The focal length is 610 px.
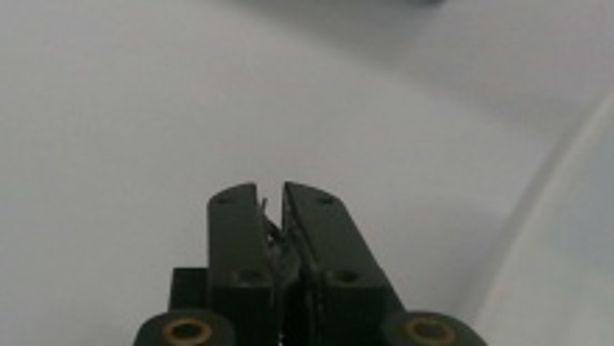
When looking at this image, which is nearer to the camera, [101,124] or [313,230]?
[313,230]

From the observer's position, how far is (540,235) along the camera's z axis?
0.19m

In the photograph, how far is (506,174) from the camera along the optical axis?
0.663 feet

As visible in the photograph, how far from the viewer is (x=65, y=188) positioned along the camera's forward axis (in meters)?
0.18

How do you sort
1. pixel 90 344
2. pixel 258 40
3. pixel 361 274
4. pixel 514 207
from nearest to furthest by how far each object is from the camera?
pixel 361 274 → pixel 90 344 → pixel 514 207 → pixel 258 40

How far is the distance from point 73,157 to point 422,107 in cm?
11.8

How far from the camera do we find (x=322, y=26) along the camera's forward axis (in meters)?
0.23

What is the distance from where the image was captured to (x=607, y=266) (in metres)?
0.19

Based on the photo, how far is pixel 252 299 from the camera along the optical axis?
7.7 centimetres

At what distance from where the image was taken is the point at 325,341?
0.252 ft

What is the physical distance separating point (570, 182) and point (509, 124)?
1.07 inches

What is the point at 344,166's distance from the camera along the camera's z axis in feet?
0.65

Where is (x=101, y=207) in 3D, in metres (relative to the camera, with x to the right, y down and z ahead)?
(-0.064, 0.011, 0.183)

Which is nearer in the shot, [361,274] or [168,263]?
[361,274]

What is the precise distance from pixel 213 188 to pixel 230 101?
3.5cm

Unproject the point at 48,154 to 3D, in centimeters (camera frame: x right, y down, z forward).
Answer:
(-8.6, -0.6, 19.2)

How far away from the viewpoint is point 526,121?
214 mm

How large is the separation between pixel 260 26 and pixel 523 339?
13.8 cm

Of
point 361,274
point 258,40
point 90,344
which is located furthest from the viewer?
point 258,40

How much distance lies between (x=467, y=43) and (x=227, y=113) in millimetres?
92

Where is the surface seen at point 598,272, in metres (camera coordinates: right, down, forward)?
(0.082, 0.029, 0.185)

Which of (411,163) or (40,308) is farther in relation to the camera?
(411,163)

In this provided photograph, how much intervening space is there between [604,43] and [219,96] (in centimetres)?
14.0
